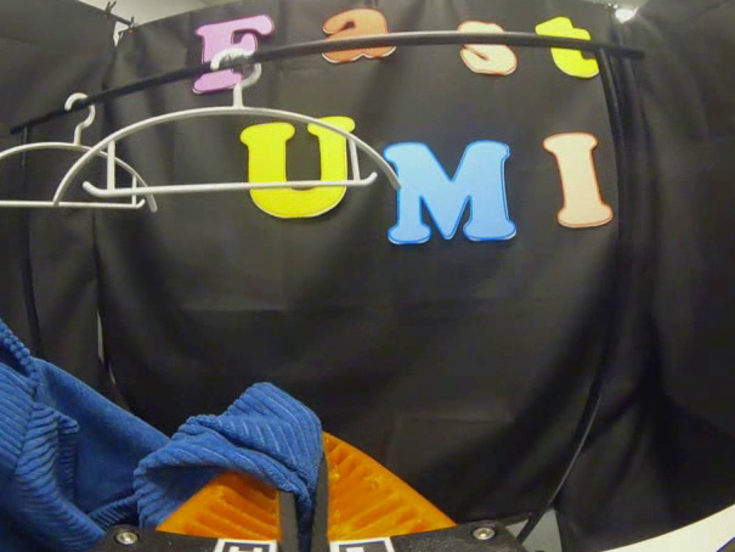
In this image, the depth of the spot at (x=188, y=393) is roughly 98.3 centimeters.
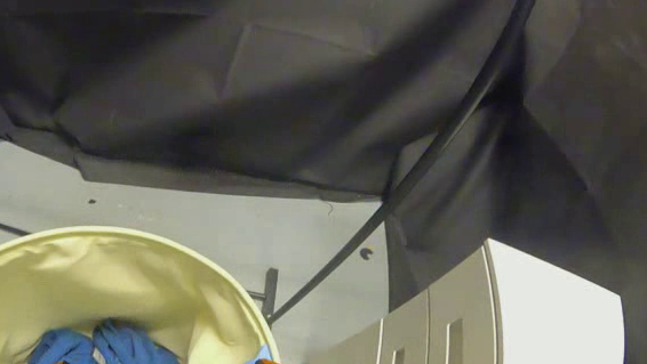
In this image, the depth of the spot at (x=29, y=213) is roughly 69.7 centimeters.
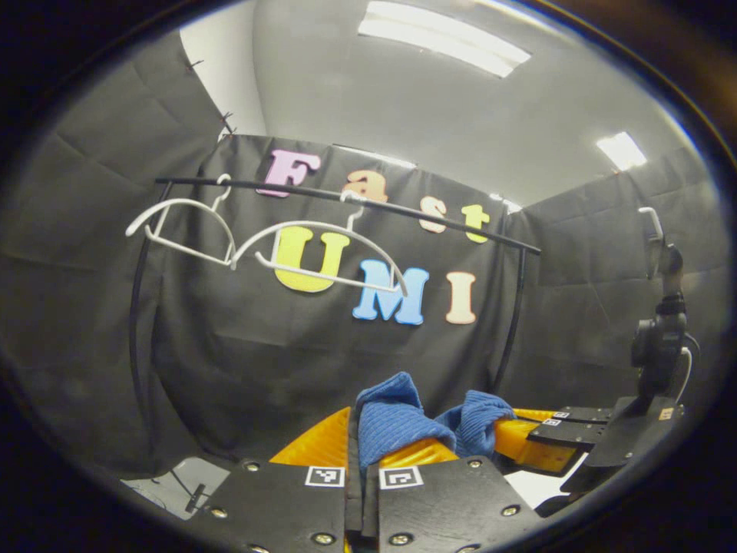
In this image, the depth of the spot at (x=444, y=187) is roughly 133.4 centimeters.
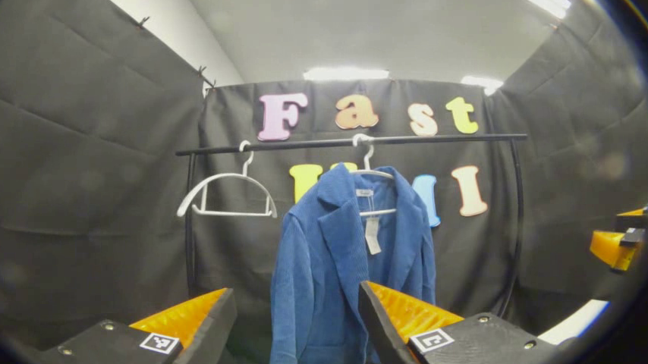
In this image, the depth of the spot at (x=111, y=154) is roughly 68.0 centimeters.
